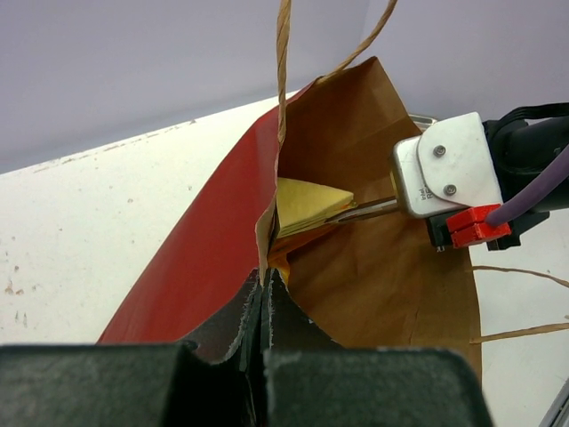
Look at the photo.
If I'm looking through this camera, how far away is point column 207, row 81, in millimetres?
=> ~693 millimetres.
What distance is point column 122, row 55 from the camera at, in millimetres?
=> ~565 millimetres.
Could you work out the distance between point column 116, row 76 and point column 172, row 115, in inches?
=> ~5.0 inches.
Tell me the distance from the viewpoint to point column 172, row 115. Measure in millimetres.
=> ~687 millimetres.
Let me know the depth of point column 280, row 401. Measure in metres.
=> ~0.031 metres.
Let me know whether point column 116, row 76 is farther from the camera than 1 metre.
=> No.
